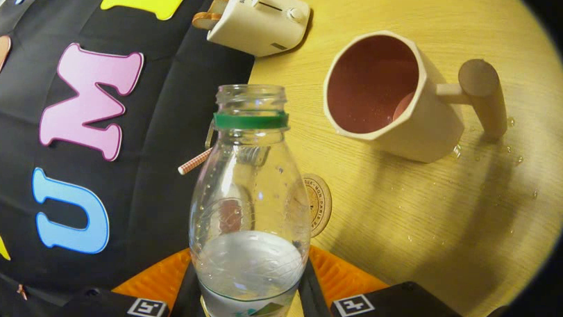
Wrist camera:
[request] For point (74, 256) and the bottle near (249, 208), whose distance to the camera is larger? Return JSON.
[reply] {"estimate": "point (74, 256)"}
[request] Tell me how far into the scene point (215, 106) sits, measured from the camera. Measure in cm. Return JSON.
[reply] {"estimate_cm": 63.7}
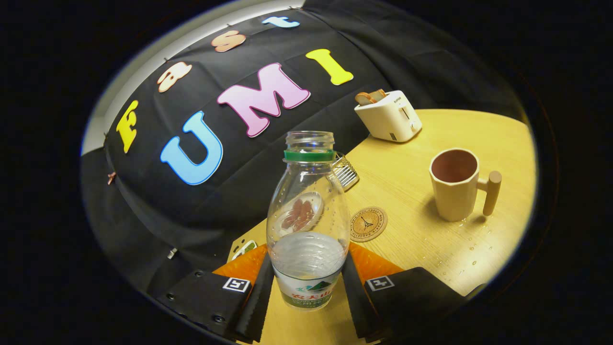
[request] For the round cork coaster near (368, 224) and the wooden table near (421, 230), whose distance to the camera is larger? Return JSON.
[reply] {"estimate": "round cork coaster"}
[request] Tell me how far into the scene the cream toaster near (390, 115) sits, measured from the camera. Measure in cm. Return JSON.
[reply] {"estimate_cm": 37.2}
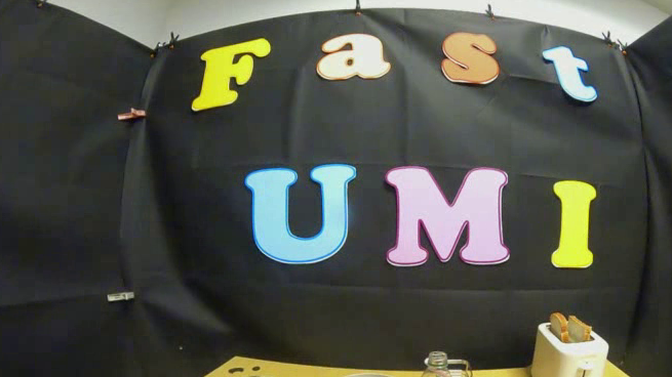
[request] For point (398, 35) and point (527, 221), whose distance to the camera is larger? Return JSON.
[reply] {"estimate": "point (398, 35)"}
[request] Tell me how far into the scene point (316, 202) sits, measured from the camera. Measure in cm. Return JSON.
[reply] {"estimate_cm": 93.3}
